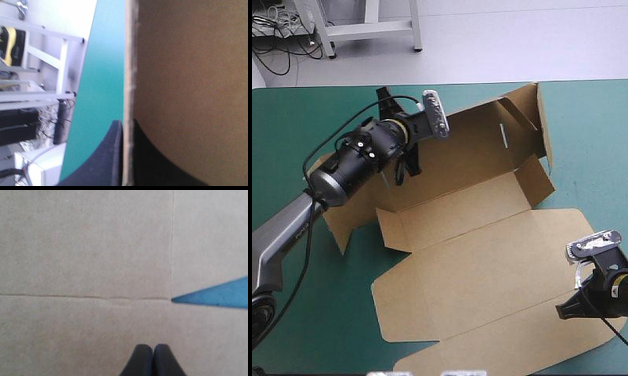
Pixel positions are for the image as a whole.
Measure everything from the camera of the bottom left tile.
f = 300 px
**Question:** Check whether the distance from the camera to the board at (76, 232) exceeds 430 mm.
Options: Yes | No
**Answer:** No

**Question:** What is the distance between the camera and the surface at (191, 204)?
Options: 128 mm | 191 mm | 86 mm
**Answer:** 191 mm

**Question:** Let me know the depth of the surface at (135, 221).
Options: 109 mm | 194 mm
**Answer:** 194 mm

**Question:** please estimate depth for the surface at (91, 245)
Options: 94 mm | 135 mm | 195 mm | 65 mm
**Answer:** 195 mm

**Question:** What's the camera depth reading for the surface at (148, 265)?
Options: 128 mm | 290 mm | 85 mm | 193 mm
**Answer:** 193 mm

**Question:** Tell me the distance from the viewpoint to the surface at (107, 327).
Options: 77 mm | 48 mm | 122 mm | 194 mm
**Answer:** 194 mm

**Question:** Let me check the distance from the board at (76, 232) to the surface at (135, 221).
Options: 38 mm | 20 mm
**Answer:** 38 mm

